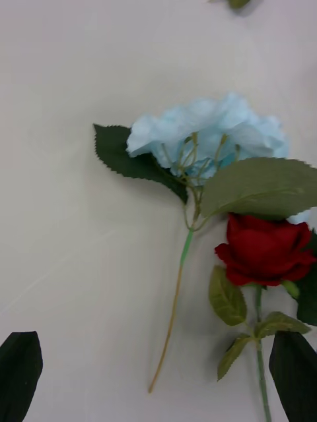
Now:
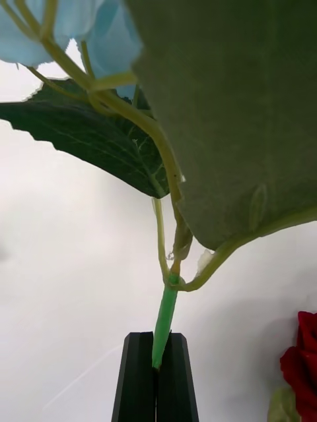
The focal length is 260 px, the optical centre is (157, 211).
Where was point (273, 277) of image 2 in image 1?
hidden
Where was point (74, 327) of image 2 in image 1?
[36, 234]
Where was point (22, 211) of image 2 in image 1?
out of view
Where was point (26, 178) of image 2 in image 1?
out of view
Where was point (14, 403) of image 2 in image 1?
out of view
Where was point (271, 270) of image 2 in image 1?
hidden
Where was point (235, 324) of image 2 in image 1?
[177, 228]
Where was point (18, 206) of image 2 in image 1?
out of view
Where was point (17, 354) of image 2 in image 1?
out of view
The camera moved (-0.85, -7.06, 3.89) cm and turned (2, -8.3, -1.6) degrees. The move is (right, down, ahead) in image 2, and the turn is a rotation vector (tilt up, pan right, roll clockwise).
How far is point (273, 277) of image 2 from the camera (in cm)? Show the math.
Match in image 1: hidden, so can't triangulate
Estimated depth: about 22.8 cm
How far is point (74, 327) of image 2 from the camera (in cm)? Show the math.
Match in image 1: (36, 234)
Lens distortion: small
With the camera's turn undone = (36, 234) rotated by (-2, 8.3, 1.6) degrees = (78, 239)
Disparity in y = 239 - 327 = -88 px
Pixels from centre = 239 - 211 = 28 px
Depth = (focal length * move down - pixels from centre * move ahead) / disparity = (260 * (-7.06) - 28 * 3.89) / (-88) = (-1835.6 - 108.92) / (-88) = -1944.52 / (-88) = 22.1 cm
